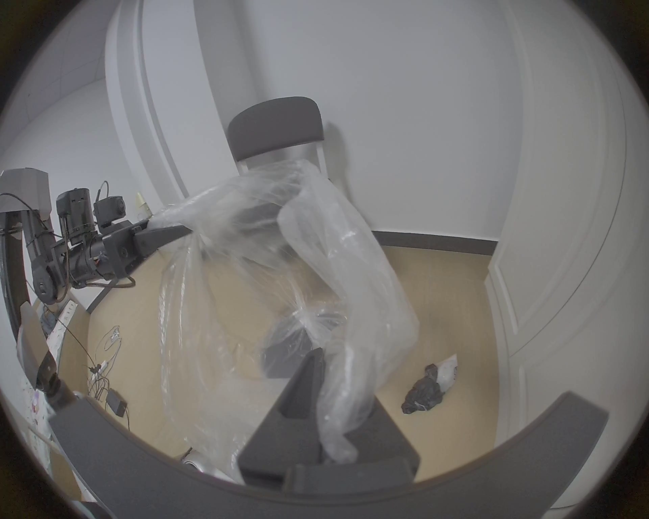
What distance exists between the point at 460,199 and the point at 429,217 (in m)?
0.17

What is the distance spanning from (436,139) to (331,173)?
50.5 centimetres

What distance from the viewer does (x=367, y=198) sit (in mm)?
842

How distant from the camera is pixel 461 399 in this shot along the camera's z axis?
34.6 centimetres

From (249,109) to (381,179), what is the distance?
2.139 ft

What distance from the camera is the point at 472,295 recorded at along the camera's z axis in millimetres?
596

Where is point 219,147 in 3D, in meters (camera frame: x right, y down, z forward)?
(-0.476, -0.512, 0.632)

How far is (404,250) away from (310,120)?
2.549 feet

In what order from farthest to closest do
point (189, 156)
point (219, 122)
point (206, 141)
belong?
point (189, 156) > point (206, 141) > point (219, 122)

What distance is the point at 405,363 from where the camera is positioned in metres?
0.49

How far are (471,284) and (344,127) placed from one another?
89.5cm

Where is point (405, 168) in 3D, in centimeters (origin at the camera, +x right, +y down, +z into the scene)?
(35.5, -40.7, 67.5)

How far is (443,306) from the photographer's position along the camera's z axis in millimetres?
603

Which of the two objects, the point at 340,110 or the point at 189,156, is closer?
the point at 340,110

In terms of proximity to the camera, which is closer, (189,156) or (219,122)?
(219,122)

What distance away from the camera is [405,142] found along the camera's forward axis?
1.982 feet

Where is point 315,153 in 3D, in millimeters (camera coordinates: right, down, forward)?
(-43, -527, 777)

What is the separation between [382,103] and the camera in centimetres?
53.4

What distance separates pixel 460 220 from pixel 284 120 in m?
0.90

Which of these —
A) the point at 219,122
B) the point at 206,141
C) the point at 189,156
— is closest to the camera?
the point at 219,122

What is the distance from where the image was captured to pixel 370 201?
2.776 ft

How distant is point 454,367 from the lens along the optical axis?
37.0cm

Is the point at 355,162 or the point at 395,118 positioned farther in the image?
the point at 355,162
